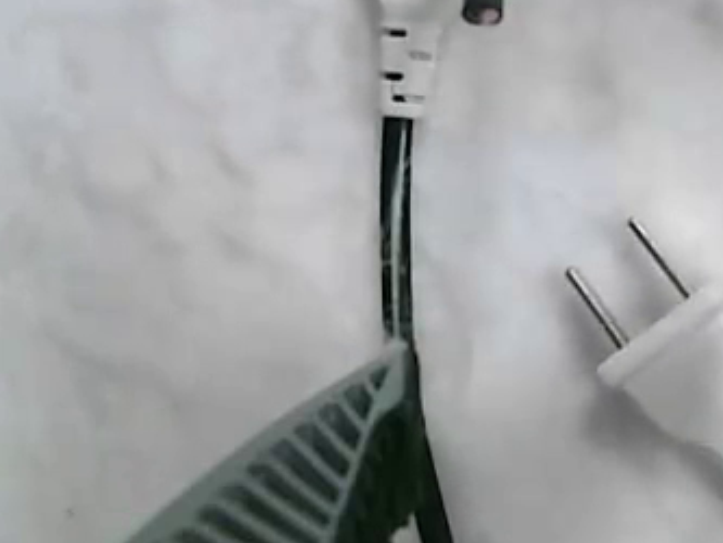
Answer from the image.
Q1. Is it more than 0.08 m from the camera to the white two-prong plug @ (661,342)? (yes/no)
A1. yes

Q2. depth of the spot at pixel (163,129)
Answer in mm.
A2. 186

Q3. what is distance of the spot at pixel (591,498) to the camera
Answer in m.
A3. 0.152

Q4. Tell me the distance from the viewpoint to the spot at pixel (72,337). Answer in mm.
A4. 192

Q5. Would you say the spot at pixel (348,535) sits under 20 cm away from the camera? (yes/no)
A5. yes

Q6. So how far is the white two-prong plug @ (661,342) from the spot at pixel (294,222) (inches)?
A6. 2.6

